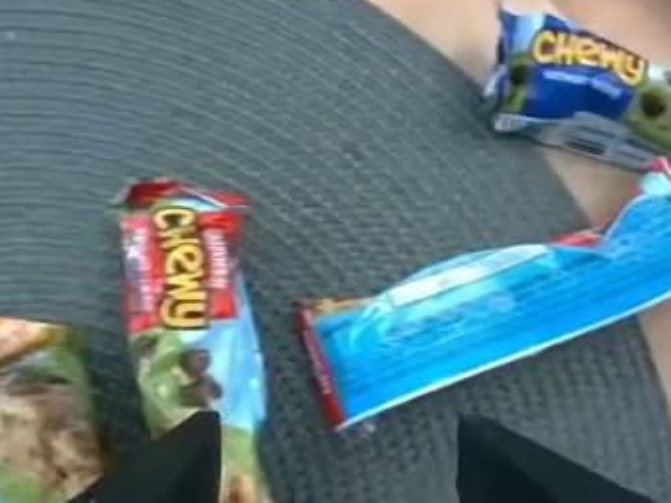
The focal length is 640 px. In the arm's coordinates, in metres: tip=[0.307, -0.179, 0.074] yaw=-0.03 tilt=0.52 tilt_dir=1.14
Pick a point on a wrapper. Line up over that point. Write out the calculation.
Wrapper: pixel (581, 96)
Spot straight below the gripper: (268, 429)
Error right in the image ≈ 0.089 m
Error up in the image ≈ 0.095 m
Image right, in the arm's axes = (cos(yaw), sin(yaw)) = (cos(-0.03), sin(-0.03)) = (1.000, -0.030)
Image up, in the arm's axes = (-sin(yaw), cos(yaw)) = (0.030, 1.000)
Move = error right · image right + error up · image up = 0.089 · (1.000, -0.030) + 0.095 · (0.030, 1.000) = (0.092, 0.092) m
Goal = tip + move = (0.307, -0.179) + (0.092, 0.092) = (0.399, -0.087) m
Distance to move = √(0.092² + 0.092²) = 0.130 m
Lined up before moving (within 0.02 m)? 0.130 ≥ 0.02, so no
